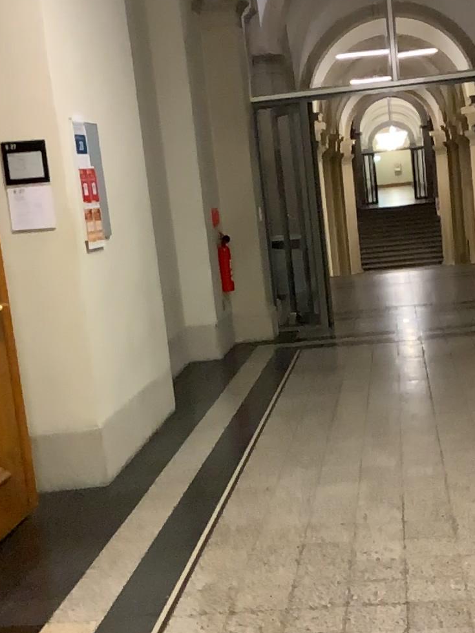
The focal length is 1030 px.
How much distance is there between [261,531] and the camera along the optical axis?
4232 mm

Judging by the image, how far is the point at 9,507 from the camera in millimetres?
4537

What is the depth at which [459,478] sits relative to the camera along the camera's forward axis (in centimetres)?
462

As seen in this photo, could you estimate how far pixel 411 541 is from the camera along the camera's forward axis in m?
3.93

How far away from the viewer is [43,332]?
16.5 feet

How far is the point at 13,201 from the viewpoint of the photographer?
16.2 feet

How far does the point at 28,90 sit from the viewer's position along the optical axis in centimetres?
501
